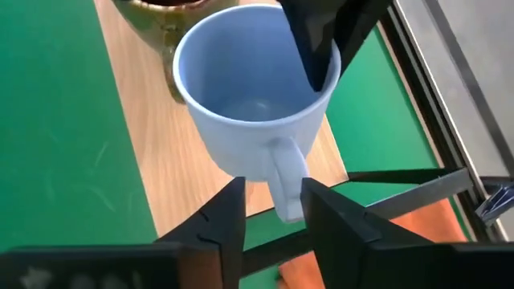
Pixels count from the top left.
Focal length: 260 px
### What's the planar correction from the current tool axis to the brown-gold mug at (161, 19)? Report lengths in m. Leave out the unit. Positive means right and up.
(-0.069, 0.071)

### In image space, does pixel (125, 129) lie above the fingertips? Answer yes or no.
Yes.

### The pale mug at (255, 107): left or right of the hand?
left

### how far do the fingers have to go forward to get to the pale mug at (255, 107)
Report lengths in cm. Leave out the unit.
9.2

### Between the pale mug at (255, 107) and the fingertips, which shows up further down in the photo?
The fingertips.

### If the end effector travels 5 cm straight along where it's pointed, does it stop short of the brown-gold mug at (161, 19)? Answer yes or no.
Yes.

